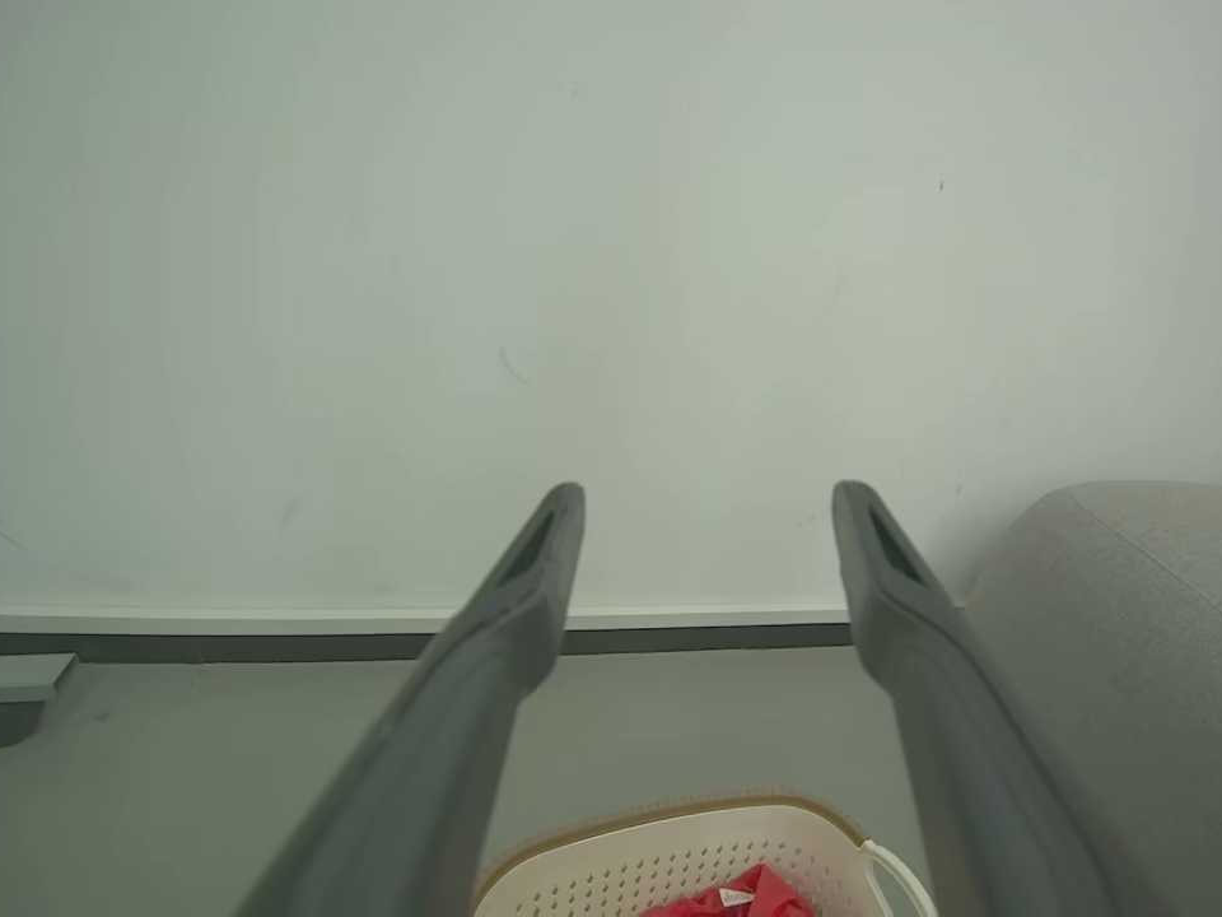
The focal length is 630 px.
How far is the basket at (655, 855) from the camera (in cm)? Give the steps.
Actual span ≈ 26.0 cm
Edges: (509, 855), (895, 855)
Span in pixels = 895 − 509 = 386 px
Depth = focal length × actual span / span in pixels = 630 × 26.0 / 386 = 42.4 cm
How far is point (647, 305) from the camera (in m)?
0.569
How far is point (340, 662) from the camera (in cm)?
66.2
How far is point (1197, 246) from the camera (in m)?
0.678
